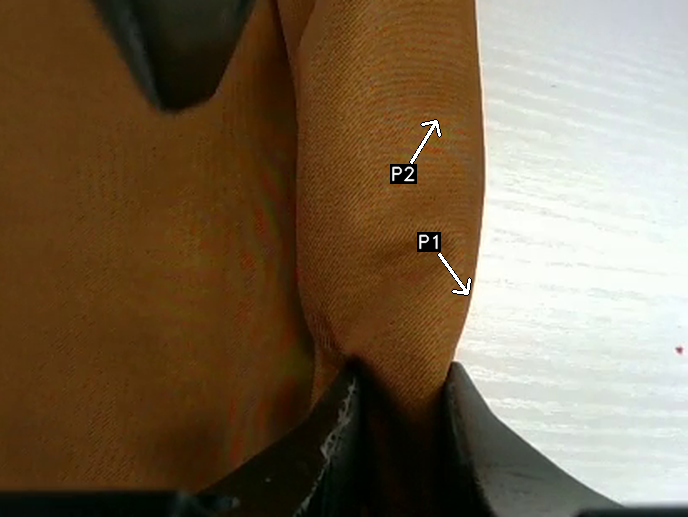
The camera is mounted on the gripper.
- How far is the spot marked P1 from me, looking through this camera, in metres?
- Approx. 0.148 meters.
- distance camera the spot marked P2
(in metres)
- Approx. 0.148 meters.
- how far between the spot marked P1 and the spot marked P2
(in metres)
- Approx. 0.039 meters.
